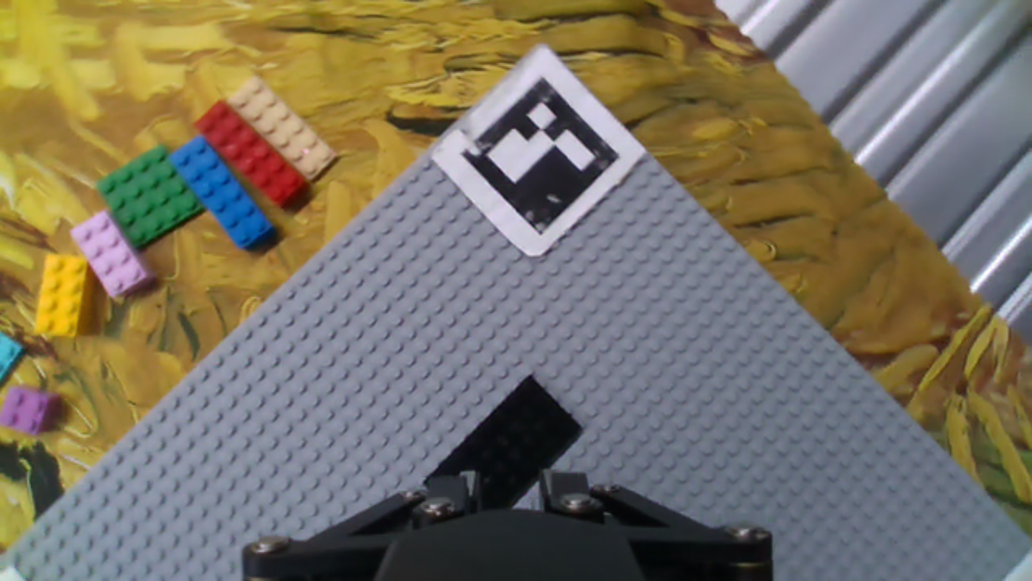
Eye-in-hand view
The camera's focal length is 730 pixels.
How wide do my fingers need to spread to hold the black-and-white square marker at <539, 150>? Answer in a sentence. To fit around the black-and-white square marker at <539, 150>, the fingers should spread 0.07 metres.
Tell me the distance from the camera to the grey baseplate at <736, 417>. Answer in a sentence. Along the camera's viewing axis, the grey baseplate at <736, 417> is 0.32 metres out.
Depth to the black-and-white square marker at <539, 150>, please. Answer in a sentence. The distance between the lens and the black-and-white square marker at <539, 150> is 0.32 metres.
Need depth of the blue brick at <199, 163> from the camera. Answer in a sentence. The blue brick at <199, 163> has a depth from the camera of 0.30 metres.
Give an estimate of the distance between the black-and-white square marker at <539, 150> and the grey baseplate at <736, 417>. Answer in a sentence. The segment joining the black-and-white square marker at <539, 150> and the grey baseplate at <736, 417> has a length of 0.15 metres.
